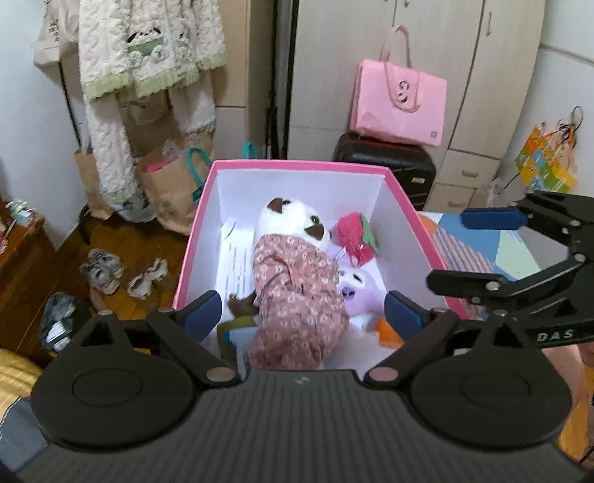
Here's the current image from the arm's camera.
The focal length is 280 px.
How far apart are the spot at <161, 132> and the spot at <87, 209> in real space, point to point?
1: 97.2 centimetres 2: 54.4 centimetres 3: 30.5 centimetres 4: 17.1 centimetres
2: 54.4 centimetres

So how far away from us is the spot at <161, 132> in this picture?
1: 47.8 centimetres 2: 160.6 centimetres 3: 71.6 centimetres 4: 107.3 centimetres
4: 107.3 centimetres

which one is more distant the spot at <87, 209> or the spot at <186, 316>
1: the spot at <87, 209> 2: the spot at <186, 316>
1: the spot at <87, 209>

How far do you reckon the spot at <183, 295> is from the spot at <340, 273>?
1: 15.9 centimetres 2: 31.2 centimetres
1: 15.9 centimetres

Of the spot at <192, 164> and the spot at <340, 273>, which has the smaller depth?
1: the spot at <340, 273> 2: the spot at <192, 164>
1: the spot at <340, 273>

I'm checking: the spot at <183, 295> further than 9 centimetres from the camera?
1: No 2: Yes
2: Yes

